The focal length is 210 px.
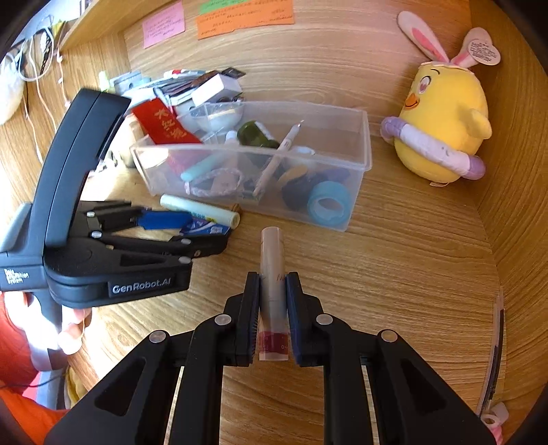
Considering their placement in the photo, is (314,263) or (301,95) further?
(301,95)

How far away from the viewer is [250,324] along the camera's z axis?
7.7 centimetres

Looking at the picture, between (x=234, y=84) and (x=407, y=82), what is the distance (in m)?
0.317

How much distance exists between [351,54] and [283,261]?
0.352 m

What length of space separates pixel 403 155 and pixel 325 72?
0.667 feet

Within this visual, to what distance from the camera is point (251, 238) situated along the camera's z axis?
0.192 m

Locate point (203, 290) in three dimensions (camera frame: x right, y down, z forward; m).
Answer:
(-0.053, 0.050, 0.158)

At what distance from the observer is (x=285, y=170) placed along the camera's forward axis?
0.521ft

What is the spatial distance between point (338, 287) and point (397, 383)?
11.0 centimetres

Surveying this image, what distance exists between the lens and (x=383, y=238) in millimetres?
177

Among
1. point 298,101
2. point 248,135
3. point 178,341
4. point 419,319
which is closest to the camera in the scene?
point 178,341

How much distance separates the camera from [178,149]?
180 mm

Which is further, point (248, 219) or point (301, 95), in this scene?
point (301, 95)

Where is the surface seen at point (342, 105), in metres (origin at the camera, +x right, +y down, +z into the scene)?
(0.130, -0.219, 0.319)

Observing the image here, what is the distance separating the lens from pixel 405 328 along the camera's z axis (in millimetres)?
118

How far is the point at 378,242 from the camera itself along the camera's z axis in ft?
0.573

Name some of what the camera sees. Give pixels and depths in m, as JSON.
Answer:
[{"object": "box", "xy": [205, 227], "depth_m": 0.195}]

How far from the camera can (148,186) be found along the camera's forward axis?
24.4 centimetres
